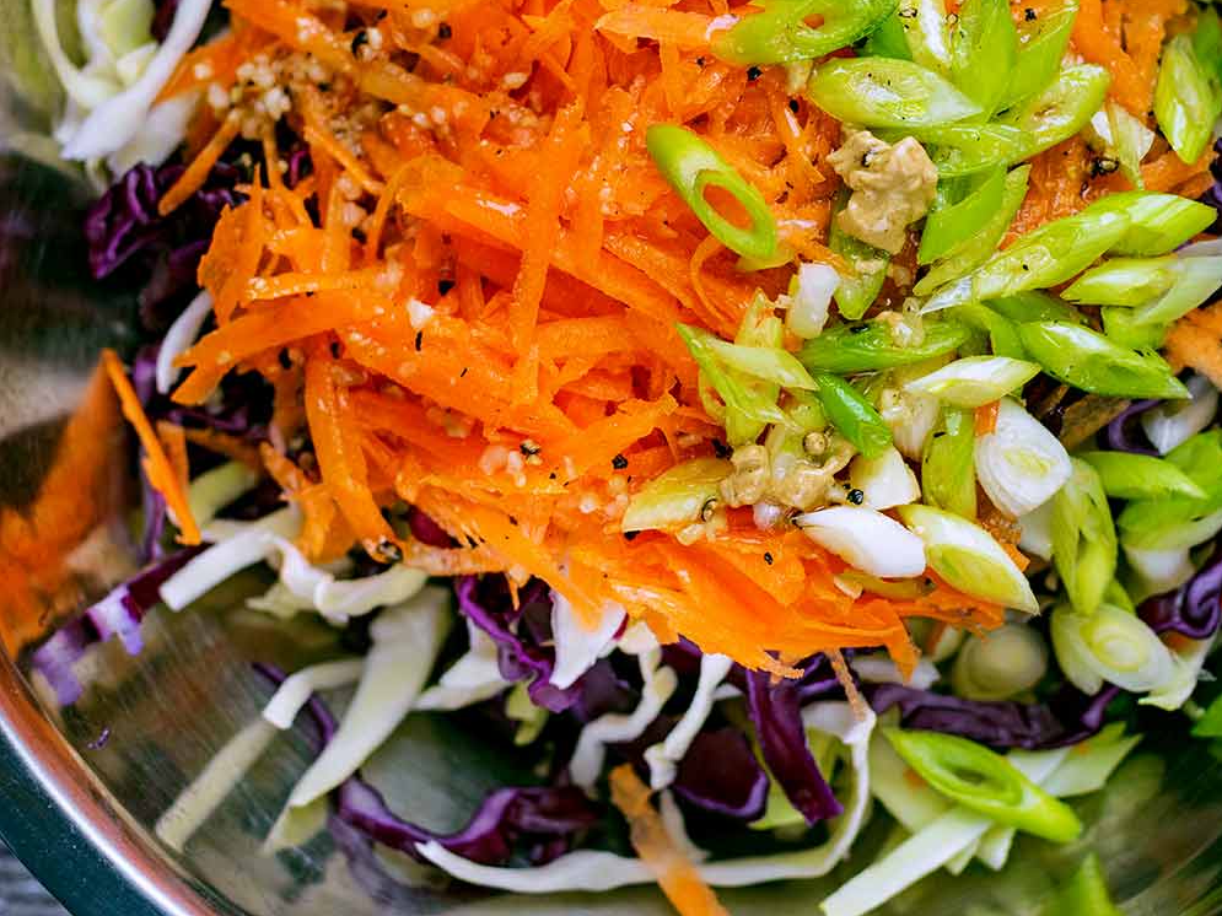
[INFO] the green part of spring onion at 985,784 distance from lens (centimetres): 36.7
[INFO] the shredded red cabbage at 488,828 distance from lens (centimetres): 37.0
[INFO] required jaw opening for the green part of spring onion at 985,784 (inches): 0.4
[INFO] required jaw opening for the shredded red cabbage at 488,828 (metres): 0.010
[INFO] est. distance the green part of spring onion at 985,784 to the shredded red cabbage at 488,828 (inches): 3.0
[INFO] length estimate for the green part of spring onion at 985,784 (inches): 1.3
